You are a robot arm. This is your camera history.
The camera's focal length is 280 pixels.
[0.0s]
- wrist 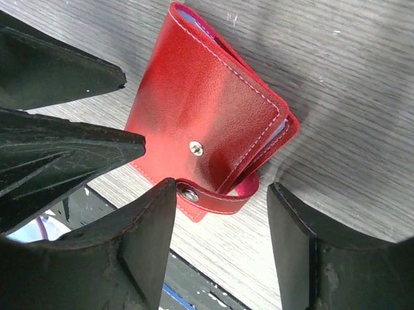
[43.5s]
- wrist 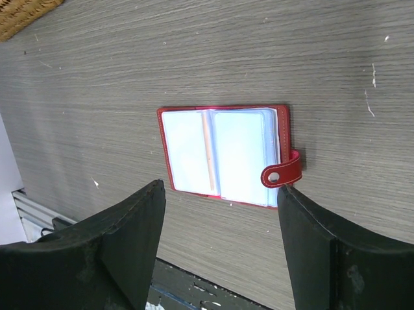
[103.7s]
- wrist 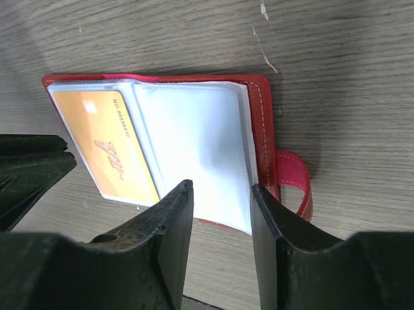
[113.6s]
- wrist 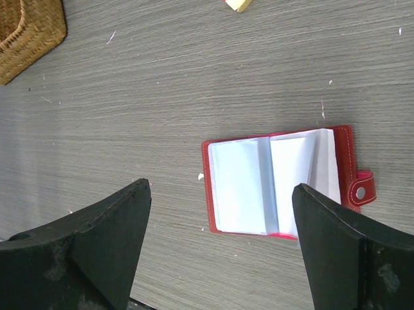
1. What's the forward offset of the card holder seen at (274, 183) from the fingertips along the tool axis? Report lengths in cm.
6.9
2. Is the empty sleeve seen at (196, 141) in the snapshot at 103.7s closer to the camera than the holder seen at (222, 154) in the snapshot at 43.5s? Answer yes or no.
yes
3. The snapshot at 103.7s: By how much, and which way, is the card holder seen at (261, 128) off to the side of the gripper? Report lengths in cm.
1.9 right
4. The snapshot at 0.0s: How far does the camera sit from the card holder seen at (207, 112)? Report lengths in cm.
13.3
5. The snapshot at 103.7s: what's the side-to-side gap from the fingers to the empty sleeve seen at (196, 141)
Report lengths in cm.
1.3 left
